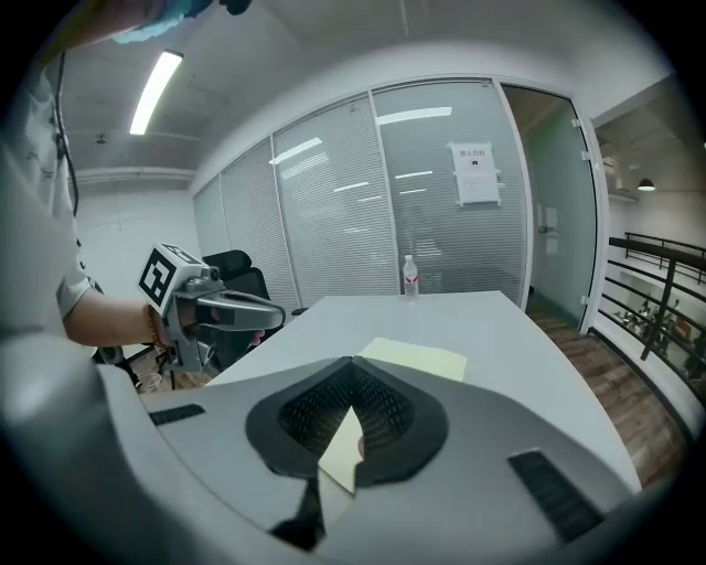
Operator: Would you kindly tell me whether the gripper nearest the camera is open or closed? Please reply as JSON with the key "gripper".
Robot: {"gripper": "closed"}
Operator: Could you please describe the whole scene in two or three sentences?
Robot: This is a wide-angle view of an office-like room with a white table, a clear bottle near its far edge and a pale yellow sheet-like item on top. A person on the left holds a grey gripper device with a black-and-white marker cube, near a black chair. Behind the table are glass partitions with blinds, and a black railing is visible on the right.
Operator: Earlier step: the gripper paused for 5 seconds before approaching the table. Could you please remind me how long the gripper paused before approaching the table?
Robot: The gripper paused for 5 seconds.
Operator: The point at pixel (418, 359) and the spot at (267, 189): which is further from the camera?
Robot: spot at (267, 189)
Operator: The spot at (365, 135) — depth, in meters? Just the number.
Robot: 1.10
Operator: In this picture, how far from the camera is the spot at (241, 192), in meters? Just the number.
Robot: 1.68
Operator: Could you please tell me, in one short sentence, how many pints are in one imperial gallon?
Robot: There are 8 imperial pints in one imperial gallon.
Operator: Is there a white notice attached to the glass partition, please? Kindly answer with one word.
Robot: Yes
